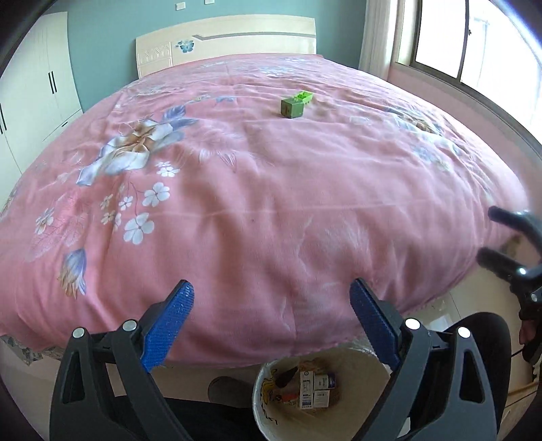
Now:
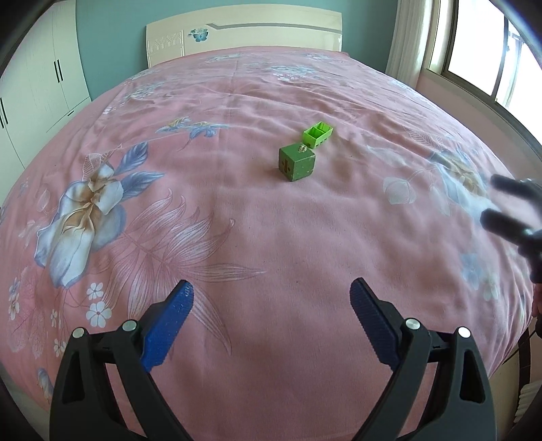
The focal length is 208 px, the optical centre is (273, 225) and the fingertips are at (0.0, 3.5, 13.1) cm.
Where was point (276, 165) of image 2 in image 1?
[278, 112]
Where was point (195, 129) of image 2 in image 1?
[219, 98]
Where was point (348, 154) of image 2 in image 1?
[324, 107]
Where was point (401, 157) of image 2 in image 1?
[362, 108]
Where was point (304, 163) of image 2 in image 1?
[298, 105]
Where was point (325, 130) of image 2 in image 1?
[308, 94]
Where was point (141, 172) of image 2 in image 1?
[185, 118]
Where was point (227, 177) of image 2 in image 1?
[249, 116]
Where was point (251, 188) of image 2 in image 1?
[267, 119]
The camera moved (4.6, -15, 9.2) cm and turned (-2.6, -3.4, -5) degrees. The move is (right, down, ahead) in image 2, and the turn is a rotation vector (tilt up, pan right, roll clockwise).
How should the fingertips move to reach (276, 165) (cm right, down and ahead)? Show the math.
In image 1: (278, 112)
Lens distortion: too large to triangulate
Estimated depth: about 23.8 cm
Right of the camera: about 0.4 cm
Down from the camera: about -7.1 cm
From the fingertips = (right, down, depth) - fingertips = (0.4, -7.1, 23.8) - (0.0, 3.5, 13.1) = (0.4, -10.6, 10.7) cm
Is that point where the fingertips would close? no
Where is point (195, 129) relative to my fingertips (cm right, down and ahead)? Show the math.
In image 1: (219, 98)
Lens distortion: too large to triangulate
Estimated depth: about 27.2 cm
Right of the camera: about -11.6 cm
Down from the camera: about -14.4 cm
From the fingertips = (right, down, depth) - fingertips = (-11.6, -14.4, 27.2) - (0.0, 3.5, 13.1) = (-11.6, -17.9, 14.1) cm
Is that point where the fingertips would close? no
